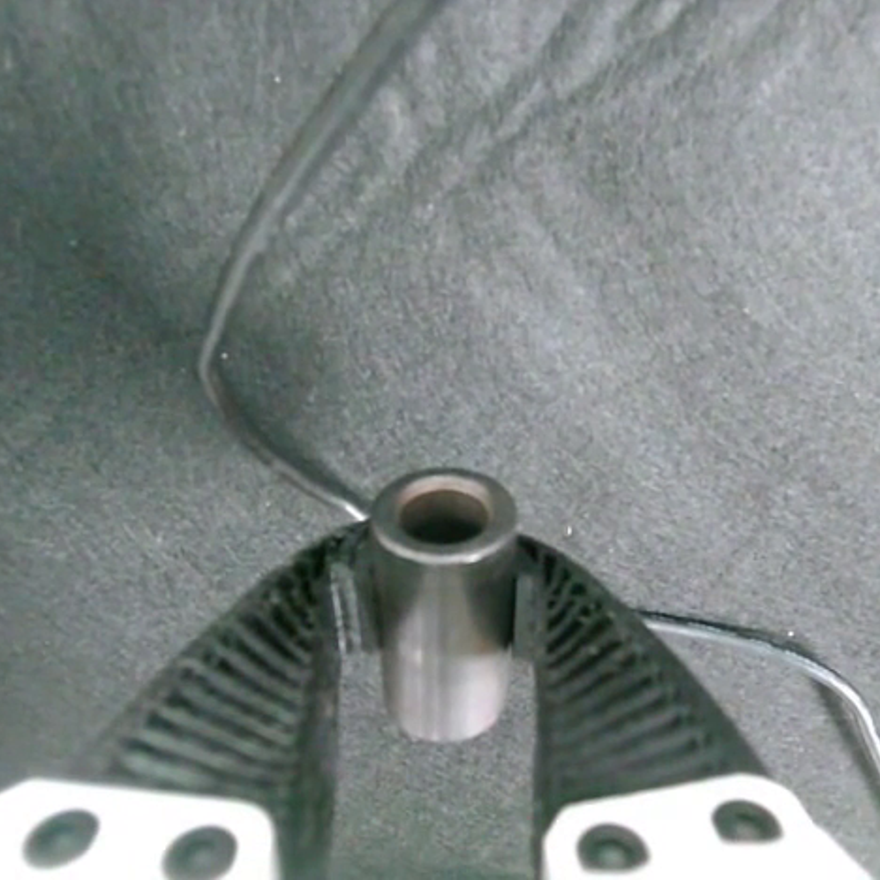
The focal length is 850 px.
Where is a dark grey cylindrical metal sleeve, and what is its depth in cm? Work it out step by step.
Position in the image: (442, 523)
Edges: (375, 605), (514, 605)
Apparent span = 514 - 375 = 139 px
Physical span ~ 2.0 cm
Distance = focal length * physical span / apparent span = 850 * 2.0 / 139 = 12.2 cm
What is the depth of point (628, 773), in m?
0.085
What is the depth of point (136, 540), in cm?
18.0
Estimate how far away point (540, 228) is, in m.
0.147
